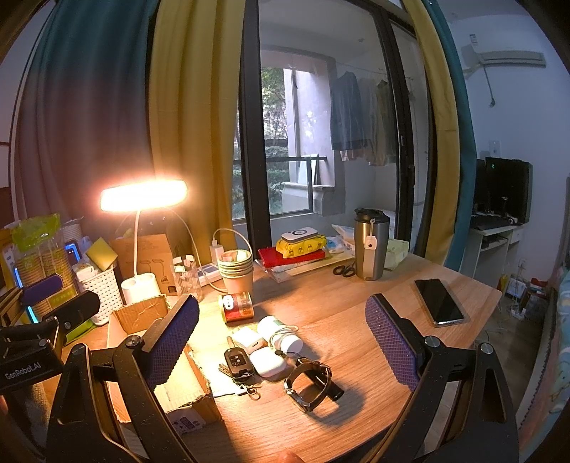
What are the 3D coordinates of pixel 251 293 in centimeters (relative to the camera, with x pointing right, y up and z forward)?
(-6.5, -13.1, 46.1)

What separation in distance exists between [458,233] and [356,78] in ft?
4.62

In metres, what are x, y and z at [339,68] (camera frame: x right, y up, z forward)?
(0.486, 1.379, 1.421)

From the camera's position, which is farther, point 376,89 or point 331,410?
point 376,89

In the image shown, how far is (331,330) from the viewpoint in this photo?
0.37 meters

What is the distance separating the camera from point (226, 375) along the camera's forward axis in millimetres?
275

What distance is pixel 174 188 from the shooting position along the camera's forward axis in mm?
338

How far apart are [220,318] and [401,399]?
36.7cm

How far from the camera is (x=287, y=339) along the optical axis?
1.010 feet

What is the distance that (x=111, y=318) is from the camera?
0.29m

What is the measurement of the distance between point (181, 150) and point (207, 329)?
0.46 meters

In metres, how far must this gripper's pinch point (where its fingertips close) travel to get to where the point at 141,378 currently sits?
0.09

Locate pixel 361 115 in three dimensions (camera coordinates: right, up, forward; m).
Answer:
(0.635, 0.940, 1.492)

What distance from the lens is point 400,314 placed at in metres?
0.37

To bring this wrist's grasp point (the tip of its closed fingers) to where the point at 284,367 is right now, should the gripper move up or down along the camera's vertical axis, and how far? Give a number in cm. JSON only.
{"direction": "down", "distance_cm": 16.1}

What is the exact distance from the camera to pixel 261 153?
0.72 meters

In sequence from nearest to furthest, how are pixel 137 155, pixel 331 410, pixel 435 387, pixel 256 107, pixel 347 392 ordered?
pixel 435 387 < pixel 331 410 < pixel 347 392 < pixel 137 155 < pixel 256 107

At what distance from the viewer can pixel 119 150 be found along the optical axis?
1.450 feet

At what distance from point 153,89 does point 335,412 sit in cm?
73.8

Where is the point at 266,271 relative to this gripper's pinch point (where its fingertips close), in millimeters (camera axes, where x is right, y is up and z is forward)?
(-44, -73, 487)

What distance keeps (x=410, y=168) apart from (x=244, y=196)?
0.88 metres

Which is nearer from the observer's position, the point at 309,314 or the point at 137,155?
the point at 309,314

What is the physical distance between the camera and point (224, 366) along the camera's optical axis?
0.29 m

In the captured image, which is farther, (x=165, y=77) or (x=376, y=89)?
(x=376, y=89)

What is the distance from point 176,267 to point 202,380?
0.27 metres

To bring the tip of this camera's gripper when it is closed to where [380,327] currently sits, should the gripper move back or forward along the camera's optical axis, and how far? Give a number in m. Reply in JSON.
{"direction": "back", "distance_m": 0.038}

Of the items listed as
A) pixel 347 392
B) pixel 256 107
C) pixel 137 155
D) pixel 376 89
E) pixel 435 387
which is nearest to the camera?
pixel 435 387
